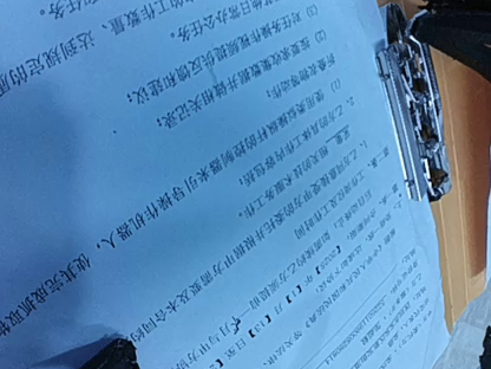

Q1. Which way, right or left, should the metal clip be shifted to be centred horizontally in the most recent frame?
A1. left

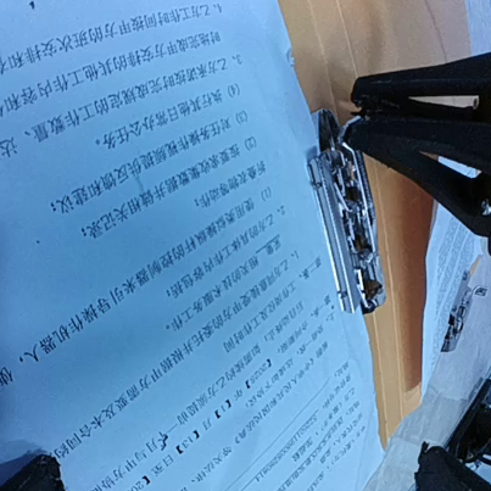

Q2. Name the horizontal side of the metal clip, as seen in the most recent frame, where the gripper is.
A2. left

